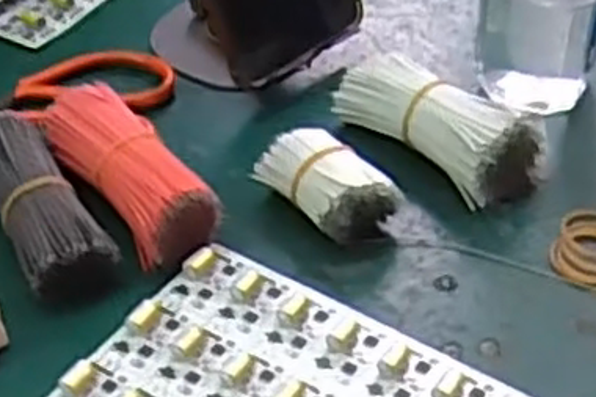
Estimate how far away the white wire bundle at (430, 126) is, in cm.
43.4
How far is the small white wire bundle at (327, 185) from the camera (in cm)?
41.2
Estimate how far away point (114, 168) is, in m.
0.401
